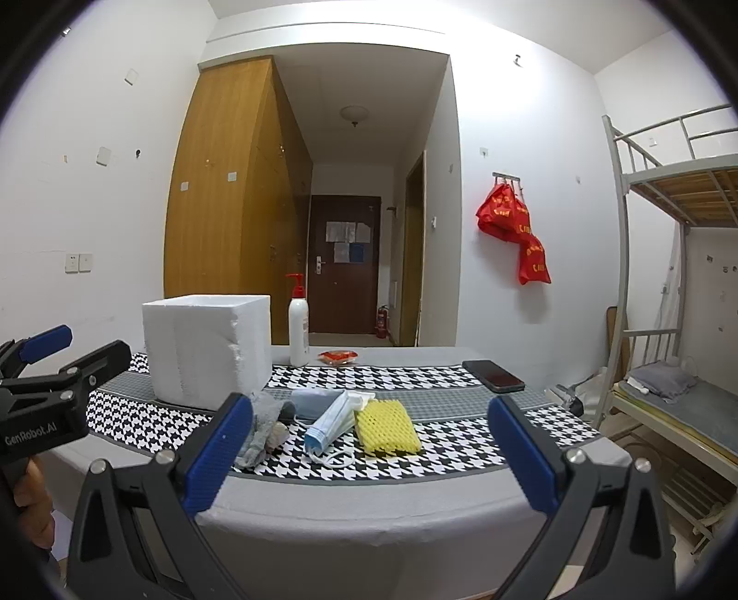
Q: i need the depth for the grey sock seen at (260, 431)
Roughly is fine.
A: approximately 27 centimeters
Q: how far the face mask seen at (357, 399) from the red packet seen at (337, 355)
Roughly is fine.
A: approximately 26 centimeters
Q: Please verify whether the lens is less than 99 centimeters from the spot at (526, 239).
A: no
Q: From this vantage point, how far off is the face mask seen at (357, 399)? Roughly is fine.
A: approximately 36 centimeters
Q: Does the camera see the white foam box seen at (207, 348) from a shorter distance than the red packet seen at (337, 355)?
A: yes
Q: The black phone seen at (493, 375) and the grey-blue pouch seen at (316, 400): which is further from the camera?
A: the black phone
